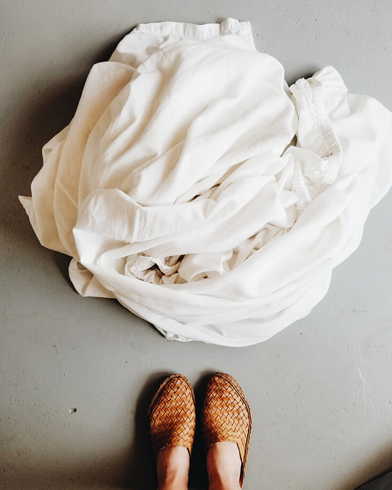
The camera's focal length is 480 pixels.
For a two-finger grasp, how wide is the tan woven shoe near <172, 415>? 89 mm
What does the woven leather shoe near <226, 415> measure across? 96 mm
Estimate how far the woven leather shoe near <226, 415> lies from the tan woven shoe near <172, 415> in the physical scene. 104 mm
